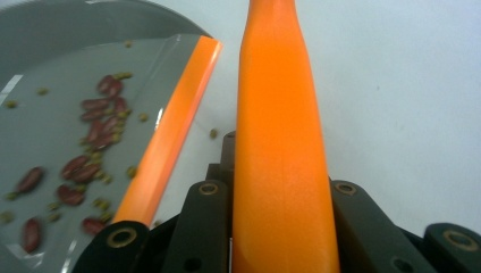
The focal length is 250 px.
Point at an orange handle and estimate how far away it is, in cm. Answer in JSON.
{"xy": [283, 225], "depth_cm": 6.2}
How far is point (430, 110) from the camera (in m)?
0.157
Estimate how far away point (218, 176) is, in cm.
9.2
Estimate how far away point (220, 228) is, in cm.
6.1
